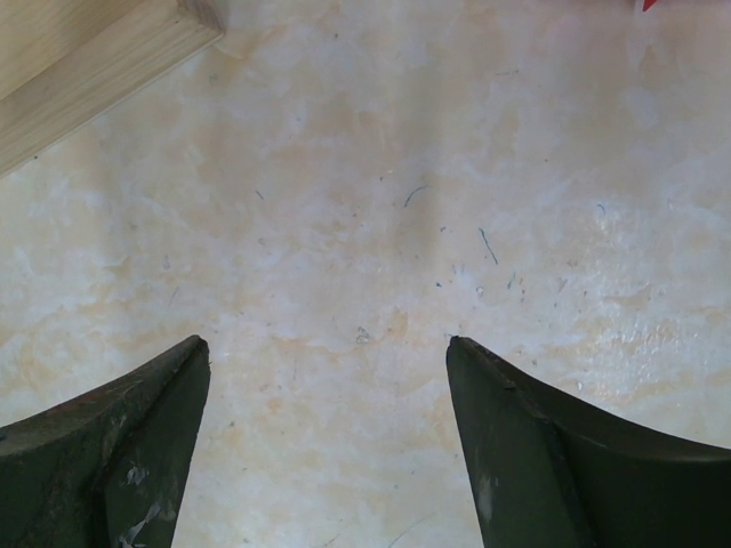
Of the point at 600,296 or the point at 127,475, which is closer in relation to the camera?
the point at 127,475

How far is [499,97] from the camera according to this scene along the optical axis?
11.33 inches

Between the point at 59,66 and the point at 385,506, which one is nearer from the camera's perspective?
the point at 59,66

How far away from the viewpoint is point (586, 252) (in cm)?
29.3

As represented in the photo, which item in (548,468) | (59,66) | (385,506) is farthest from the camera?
(385,506)

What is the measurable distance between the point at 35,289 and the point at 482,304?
34.9cm

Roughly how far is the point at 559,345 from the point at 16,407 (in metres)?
0.45

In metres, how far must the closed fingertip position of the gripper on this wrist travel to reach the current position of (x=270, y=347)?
0.21

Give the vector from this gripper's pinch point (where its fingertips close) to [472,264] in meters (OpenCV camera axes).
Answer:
(0.076, -0.027, 0.160)

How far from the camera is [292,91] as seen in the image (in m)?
0.31

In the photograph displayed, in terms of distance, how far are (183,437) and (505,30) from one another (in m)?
0.27

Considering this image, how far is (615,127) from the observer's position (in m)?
0.28

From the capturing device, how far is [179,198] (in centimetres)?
34.4

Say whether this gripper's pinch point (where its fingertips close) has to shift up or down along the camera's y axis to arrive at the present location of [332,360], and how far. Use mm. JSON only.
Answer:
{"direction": "down", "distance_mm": 38}

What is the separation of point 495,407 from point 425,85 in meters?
0.23

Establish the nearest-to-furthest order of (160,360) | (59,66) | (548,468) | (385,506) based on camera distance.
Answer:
(548,468), (160,360), (59,66), (385,506)

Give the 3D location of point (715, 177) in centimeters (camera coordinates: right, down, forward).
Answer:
(18.9, -5.2, 27.3)

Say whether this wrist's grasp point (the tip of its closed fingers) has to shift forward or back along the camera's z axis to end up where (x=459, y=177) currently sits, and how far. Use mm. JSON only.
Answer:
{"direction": "forward", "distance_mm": 152}

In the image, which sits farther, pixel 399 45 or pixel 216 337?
pixel 216 337

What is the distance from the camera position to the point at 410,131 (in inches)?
11.89

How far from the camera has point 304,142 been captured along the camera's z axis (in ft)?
1.04

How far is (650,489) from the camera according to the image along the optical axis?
0.183 feet

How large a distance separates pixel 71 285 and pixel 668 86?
0.42 metres

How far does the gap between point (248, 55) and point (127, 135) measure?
10.7cm

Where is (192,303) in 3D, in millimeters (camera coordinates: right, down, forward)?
(-127, 21, 358)

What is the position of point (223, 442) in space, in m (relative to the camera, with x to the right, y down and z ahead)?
(-0.110, 0.130, 0.375)

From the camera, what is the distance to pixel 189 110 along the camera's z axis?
1.083ft
